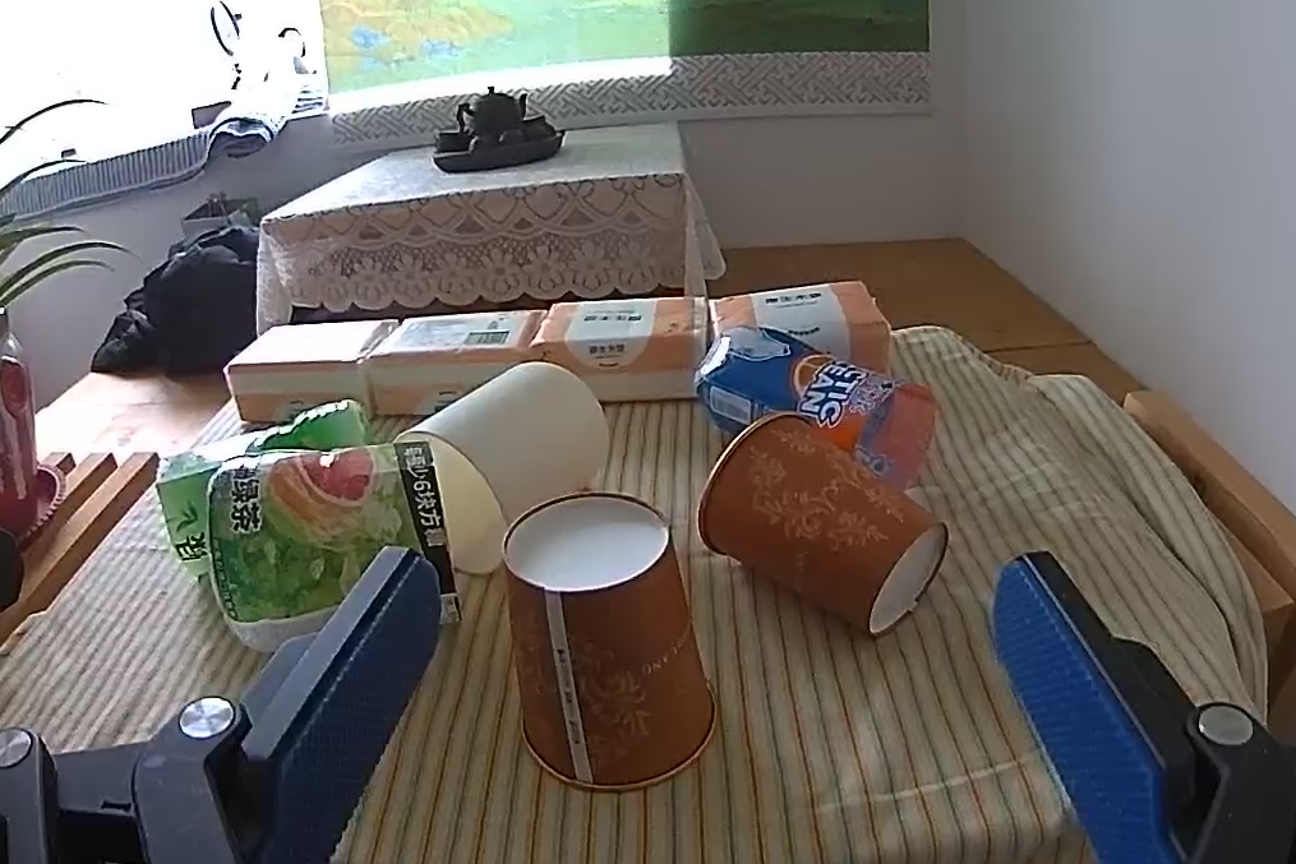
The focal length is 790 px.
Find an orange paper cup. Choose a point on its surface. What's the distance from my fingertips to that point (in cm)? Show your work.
Where the fingertips would meet: pixel (720, 556), depth ≈ 12.9 cm
Orange paper cup: pixel (791, 503), depth ≈ 30.2 cm
Ahead = object depth - fingertip depth = 30.2 - 12.9 = 17.3 cm
Right of the fingertips ≈ 2.9 cm
Down from the fingertips ≈ 2.7 cm
Straight-line distance = √(ahead² + right² + down²) = √(17.3² + 2.9² + 2.7²) = 17.7 cm
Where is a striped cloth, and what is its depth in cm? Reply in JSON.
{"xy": [870, 802], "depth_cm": 22.3}
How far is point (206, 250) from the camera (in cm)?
128.6
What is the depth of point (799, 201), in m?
1.889
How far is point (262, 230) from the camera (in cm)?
112.9
